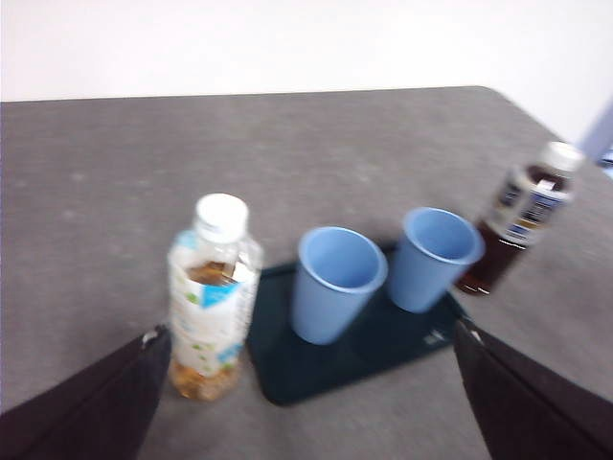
1. What is the distance that the fingertips are from the bottle at (537,189) (centimetres)? Reply in plain English.
The bottle at (537,189) is located 40.2 cm from the end effector's fingertips.
2. Exercise: find the lateral displacement from the fingertips to the tray at (386,337). I need it in centimetres. Reply in plain English.
Lining my fingers up with the tray at (386,337) takes a sideways move of 7.9 cm right.
3. Distance the end effector must still advance to draw level with the tray at (386,337) (centimetres)? Reply in plain English.
Along the gripper's pointing direction, the tray at (386,337) lies ahead of the fingertips by 30.1 cm.
